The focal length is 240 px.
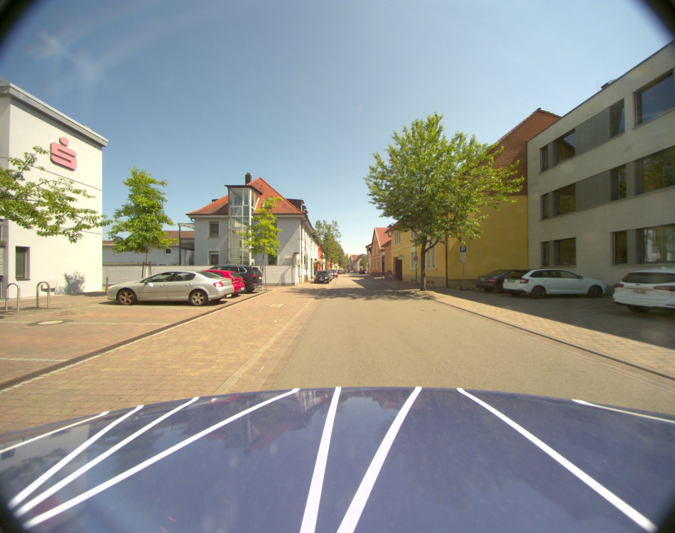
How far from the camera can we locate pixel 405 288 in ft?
64.5

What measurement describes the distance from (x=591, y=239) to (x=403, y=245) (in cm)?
1721

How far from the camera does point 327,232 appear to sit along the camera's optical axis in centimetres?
3072

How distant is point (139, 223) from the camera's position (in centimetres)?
1198

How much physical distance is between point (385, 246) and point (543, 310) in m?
30.6

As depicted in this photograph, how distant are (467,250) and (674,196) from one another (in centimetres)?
851

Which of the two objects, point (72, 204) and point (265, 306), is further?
point (265, 306)

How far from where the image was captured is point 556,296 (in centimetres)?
1267

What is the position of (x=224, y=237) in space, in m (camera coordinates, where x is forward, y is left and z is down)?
(24.73, 11.89, -3.28)

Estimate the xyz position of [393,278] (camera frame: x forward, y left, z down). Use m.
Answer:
(34.40, -7.93, 1.35)

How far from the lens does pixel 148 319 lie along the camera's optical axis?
25.0 ft

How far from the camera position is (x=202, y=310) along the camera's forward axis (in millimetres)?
9436

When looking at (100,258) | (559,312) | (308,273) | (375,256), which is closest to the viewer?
(559,312)

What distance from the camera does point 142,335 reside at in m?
5.92

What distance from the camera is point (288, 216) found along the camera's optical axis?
24.4 meters

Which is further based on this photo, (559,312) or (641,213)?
(641,213)

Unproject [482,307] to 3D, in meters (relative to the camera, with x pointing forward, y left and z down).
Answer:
(9.79, -5.95, 1.60)

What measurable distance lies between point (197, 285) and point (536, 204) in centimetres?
2170

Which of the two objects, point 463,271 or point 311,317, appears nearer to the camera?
point 311,317

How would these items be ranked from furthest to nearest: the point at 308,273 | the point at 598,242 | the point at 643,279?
1. the point at 308,273
2. the point at 598,242
3. the point at 643,279

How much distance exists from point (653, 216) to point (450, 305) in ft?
32.4

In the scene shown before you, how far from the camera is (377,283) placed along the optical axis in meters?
28.1

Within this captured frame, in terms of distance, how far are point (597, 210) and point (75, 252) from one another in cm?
2873
